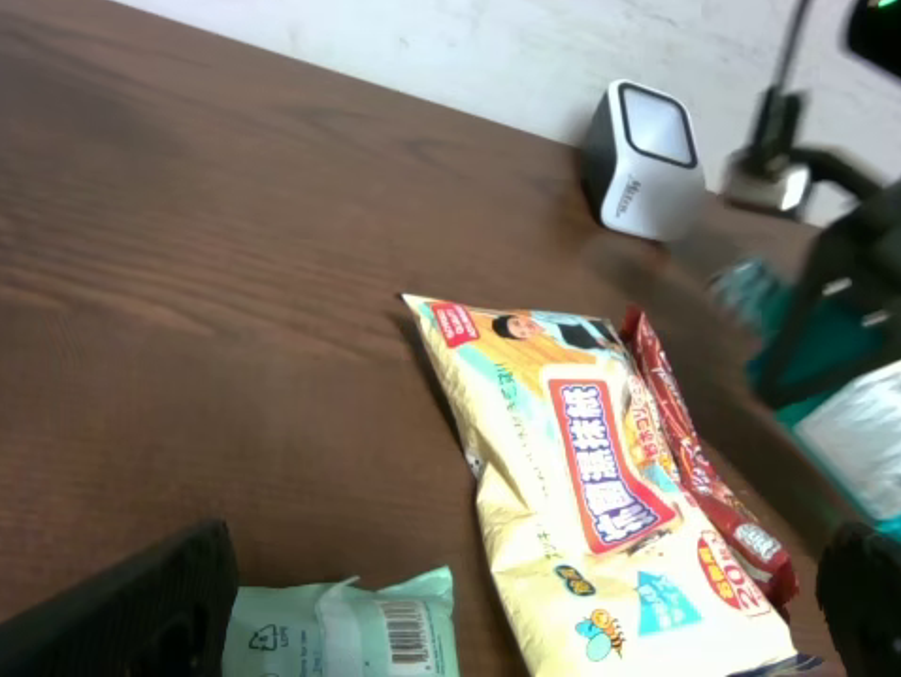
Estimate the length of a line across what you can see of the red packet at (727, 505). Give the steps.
Actual size ≈ 15.9 cm
Endpoints: (622, 330), (785, 602)
Size in pixels = √((785 - 622)² + (602 - 330)²) = 317 px
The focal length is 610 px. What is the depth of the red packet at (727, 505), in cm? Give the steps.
Depth = focal length × actual size / size in pixels = 610 × 15.9 / 317 = 30.6 cm
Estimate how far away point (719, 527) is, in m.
0.285
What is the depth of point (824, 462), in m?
0.287
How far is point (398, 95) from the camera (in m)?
0.543
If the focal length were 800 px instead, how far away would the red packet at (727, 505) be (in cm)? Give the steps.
Depth = focal length × actual size / size in pixels = 800 × 15.9 / 317 = 40.1 cm
